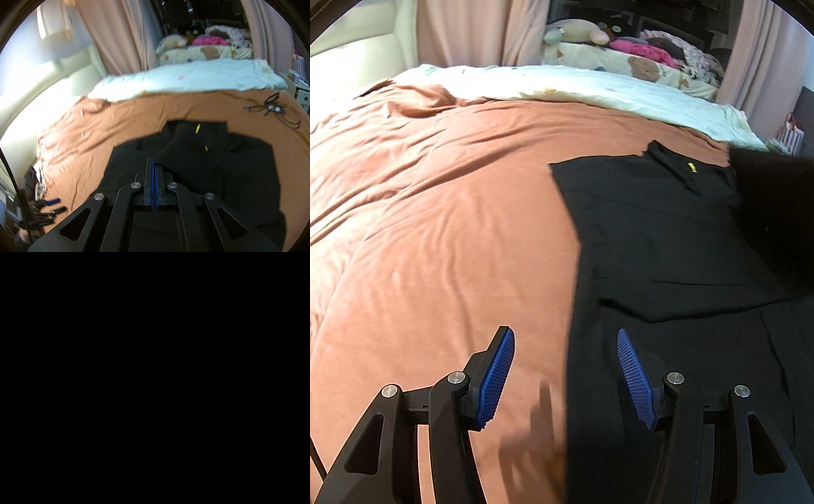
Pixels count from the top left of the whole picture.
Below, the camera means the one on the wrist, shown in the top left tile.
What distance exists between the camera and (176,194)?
7.0 cm

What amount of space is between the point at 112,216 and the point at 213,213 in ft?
0.181

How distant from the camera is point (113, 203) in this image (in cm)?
6.5

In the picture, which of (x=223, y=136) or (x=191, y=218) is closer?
(x=191, y=218)

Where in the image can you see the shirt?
(242, 174)

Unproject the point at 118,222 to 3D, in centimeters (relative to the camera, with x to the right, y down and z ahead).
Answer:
(-1.8, 4.5, 4.6)

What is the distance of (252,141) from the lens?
247mm

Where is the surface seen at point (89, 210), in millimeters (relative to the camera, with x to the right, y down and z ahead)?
(-39, 47, 53)

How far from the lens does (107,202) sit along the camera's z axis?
0.065 m

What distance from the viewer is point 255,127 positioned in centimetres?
28.6

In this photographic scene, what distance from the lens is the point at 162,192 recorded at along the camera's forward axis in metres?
0.075

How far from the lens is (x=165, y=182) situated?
0.294 ft

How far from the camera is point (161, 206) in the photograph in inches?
2.56

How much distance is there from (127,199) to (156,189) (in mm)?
24

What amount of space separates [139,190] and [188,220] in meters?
0.040

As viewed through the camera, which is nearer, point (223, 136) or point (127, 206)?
point (127, 206)

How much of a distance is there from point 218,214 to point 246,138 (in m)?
0.305
